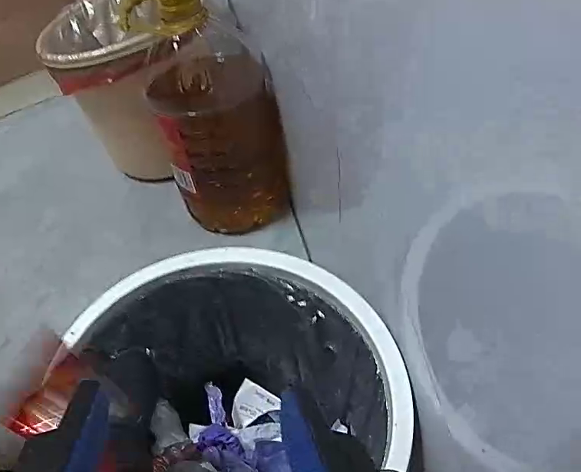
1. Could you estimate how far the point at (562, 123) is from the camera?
Close to 99 millimetres.
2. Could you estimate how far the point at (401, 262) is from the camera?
Close to 264 millimetres.
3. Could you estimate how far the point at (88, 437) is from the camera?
Close to 81 millimetres.
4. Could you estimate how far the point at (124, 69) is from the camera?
Close to 580 millimetres.
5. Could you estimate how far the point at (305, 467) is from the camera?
Close to 88 millimetres.
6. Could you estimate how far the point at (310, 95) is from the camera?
Close to 381 millimetres.
